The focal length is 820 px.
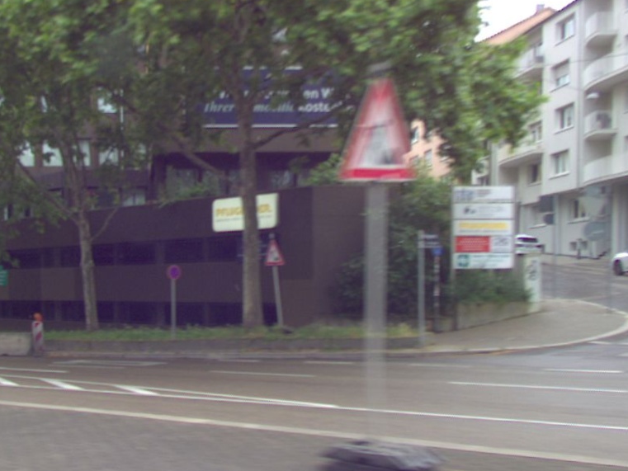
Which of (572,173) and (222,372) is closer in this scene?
(222,372)

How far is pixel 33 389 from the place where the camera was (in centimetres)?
1444

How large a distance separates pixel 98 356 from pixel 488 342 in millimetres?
12075

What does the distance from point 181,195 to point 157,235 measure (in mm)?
2001

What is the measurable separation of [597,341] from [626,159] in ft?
91.7

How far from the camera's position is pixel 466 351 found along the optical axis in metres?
21.7

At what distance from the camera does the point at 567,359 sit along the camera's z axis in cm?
1982

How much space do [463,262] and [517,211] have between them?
239 cm

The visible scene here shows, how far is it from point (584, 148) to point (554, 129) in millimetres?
3835

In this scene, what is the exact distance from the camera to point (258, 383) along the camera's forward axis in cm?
1568

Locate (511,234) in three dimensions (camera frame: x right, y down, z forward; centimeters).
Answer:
(631, 4, 2862)

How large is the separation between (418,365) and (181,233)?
17.3 m

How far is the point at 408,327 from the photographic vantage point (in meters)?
23.2

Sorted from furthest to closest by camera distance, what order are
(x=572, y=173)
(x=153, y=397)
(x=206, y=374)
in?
(x=572, y=173), (x=206, y=374), (x=153, y=397)

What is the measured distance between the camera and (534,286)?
92.7 feet

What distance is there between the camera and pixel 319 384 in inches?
592

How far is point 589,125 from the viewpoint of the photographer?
52.3 meters

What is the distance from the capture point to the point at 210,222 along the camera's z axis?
110ft

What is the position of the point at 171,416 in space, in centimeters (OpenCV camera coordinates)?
(-184, 227, 1039)

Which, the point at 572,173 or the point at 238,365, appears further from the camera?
the point at 572,173

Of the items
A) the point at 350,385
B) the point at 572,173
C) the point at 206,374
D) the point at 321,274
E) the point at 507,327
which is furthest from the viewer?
the point at 572,173

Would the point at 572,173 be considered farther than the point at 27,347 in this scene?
Yes

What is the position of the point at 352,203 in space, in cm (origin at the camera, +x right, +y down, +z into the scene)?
(131, -111, 3098)
